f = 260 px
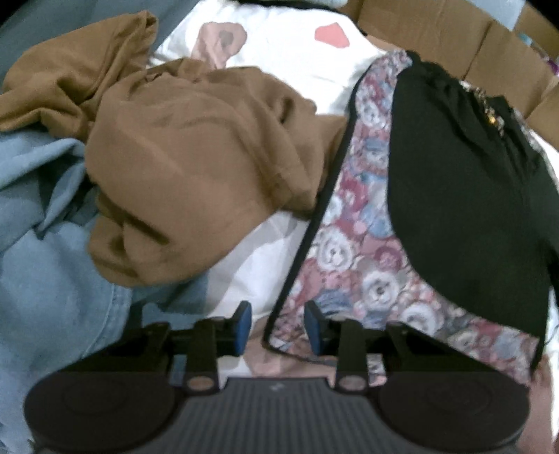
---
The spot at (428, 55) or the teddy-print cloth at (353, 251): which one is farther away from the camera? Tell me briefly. The spot at (428, 55) sits farther back.
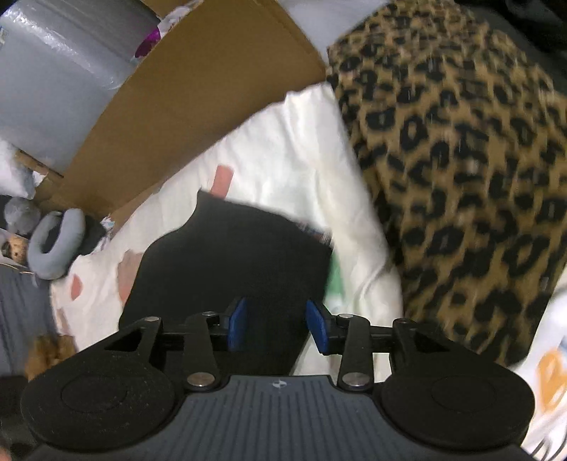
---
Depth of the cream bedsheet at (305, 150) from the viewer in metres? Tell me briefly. Maybe 0.284 meters.
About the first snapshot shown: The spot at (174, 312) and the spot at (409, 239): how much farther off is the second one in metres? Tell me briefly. Just about 0.043 meters.
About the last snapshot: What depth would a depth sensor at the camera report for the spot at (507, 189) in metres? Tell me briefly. I'd say 0.115 meters.
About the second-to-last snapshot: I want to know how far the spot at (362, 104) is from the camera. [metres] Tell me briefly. Approximately 0.266 meters.
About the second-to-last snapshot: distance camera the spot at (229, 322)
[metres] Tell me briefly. Around 0.097 meters.
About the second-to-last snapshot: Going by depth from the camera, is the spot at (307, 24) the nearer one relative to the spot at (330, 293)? nope
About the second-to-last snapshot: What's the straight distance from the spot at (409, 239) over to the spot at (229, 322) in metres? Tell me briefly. That's roughly 0.185 meters.
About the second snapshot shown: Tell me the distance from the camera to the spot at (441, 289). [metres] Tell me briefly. Approximately 0.146 meters.
